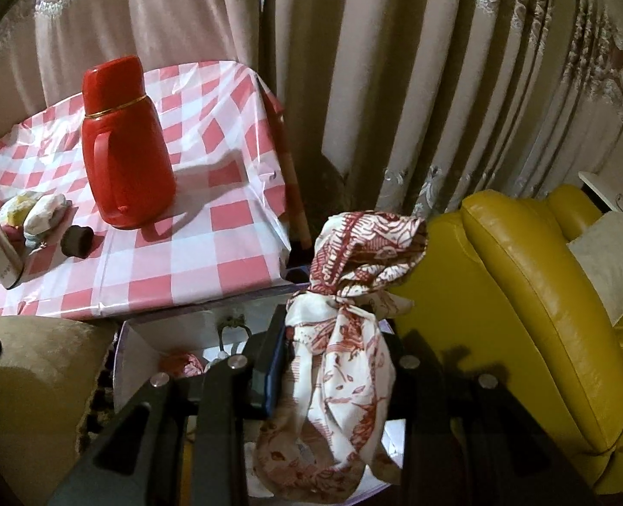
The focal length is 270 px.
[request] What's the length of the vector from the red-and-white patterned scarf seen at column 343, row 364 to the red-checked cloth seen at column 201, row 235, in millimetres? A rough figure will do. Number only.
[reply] 285
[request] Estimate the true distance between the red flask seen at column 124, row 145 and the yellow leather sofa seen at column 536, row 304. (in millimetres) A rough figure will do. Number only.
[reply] 608
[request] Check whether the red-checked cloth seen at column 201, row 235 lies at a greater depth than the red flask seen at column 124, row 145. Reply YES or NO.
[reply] YES.
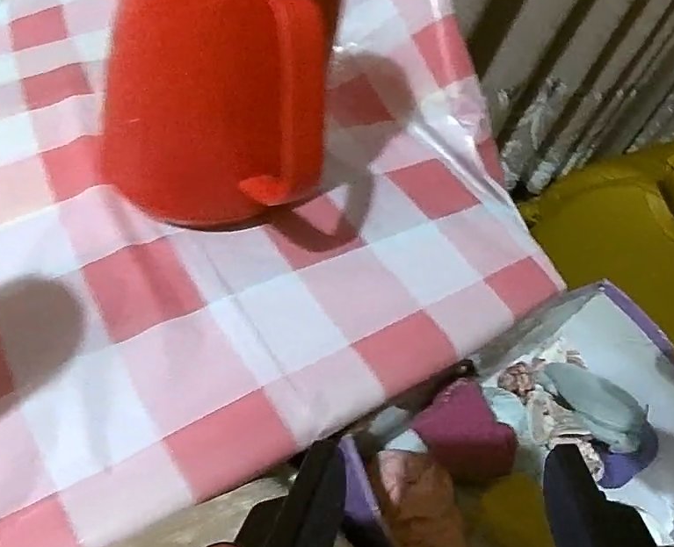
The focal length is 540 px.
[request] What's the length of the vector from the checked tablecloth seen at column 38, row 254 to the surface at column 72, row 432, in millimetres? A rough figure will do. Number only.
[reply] 108
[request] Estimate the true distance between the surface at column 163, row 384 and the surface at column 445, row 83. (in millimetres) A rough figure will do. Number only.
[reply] 312
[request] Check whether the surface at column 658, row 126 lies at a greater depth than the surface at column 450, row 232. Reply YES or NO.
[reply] YES.
